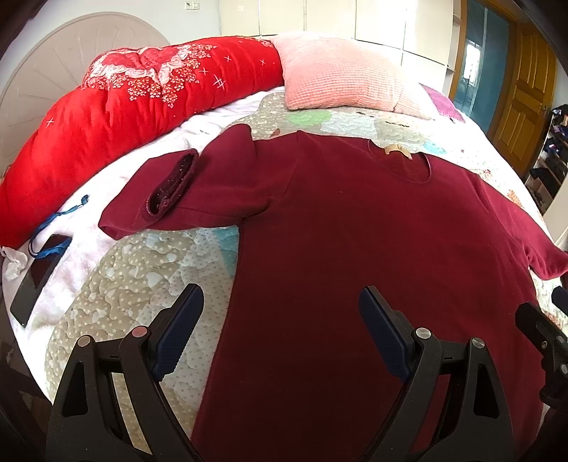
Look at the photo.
[INFO] the pink pillow at pixel x=341, y=75 observed depth: 14 inches
[INFO] larger camera distance the dark red long-sleeved sweater at pixel x=355, y=231 or the red floral duvet at pixel x=124, y=100: the red floral duvet
[INFO] range to the surface at x=228, y=301: 6 inches
[INFO] relative depth the surface at x=169, y=210 wrt the surface at x=222, y=395: 2 inches
[INFO] viewer distance to the surface at x=344, y=241: 7 inches
[INFO] distant one of the surface at x=124, y=148, the surface at x=457, y=298: the surface at x=124, y=148
[INFO] sensor-to-surface at x=370, y=407 distance: 4 inches
